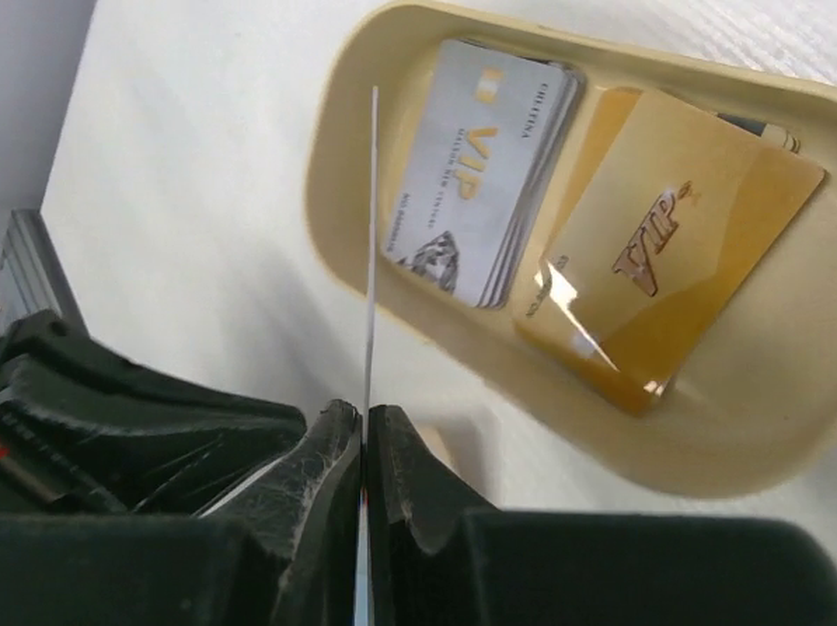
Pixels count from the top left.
Prompt: How should the gold VIP card at (687, 192) be displaced, using the camera's left/right, up/down and forward/back directions, so that it sits where the oval tan tray at (794, 353) is?
Response: right by 2.4 centimeters / down by 4.5 centimeters / back by 0.9 centimeters

Prompt: Is the width of the gold VIP card greater than 10 centimeters?
Response: nope

